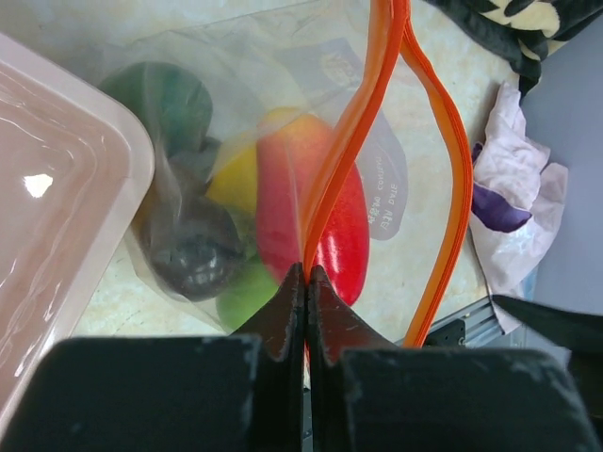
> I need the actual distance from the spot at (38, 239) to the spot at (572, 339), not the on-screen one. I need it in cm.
~38.8 cm
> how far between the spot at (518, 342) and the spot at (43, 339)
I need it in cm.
~79.1 cm
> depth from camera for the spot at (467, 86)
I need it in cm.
~53.3 cm
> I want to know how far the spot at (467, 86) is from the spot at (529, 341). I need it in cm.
~51.6 cm
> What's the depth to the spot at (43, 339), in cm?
~17.3 cm
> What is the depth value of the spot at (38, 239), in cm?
~28.3 cm
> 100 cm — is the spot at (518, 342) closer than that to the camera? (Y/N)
Y
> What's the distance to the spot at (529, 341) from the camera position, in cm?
~72.3 cm
